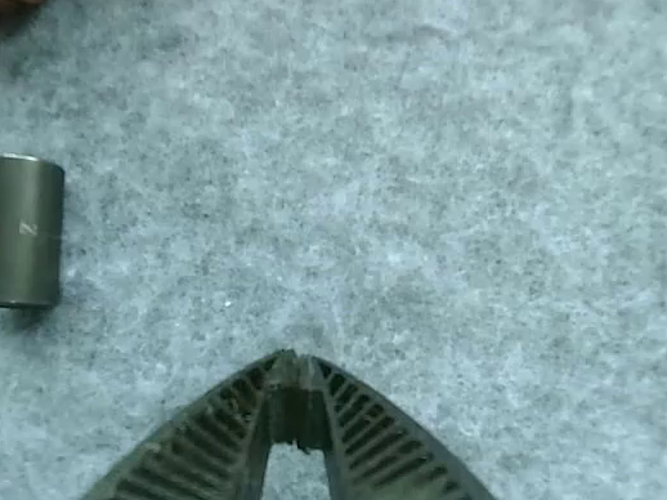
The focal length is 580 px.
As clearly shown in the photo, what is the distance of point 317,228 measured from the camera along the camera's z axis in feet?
0.46

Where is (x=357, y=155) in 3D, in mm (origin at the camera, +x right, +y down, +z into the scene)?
(6, -23, 144)

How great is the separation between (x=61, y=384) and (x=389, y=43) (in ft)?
0.38

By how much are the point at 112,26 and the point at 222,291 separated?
0.08 m

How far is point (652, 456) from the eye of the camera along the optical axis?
0.13m

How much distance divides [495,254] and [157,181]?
0.277 feet

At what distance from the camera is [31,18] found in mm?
154

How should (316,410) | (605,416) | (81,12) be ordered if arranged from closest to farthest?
1. (316,410)
2. (605,416)
3. (81,12)

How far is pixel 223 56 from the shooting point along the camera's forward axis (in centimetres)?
14.9

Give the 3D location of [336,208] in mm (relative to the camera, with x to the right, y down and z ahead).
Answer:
(1, -10, 142)

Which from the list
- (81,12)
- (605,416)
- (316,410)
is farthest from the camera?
(81,12)

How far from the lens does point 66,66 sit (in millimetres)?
151

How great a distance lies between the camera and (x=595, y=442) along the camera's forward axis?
131 millimetres

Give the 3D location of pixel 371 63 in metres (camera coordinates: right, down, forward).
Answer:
(0.010, -0.047, 0.147)

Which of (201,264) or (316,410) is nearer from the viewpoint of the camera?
(316,410)

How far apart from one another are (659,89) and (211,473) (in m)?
0.14

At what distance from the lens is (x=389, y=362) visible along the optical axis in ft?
0.45

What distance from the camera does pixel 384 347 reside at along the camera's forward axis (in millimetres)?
136

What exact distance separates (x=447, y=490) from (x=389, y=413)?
0.065 feet

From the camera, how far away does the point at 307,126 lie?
0.14 meters

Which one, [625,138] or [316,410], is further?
[625,138]

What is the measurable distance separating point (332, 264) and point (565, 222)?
0.186 ft
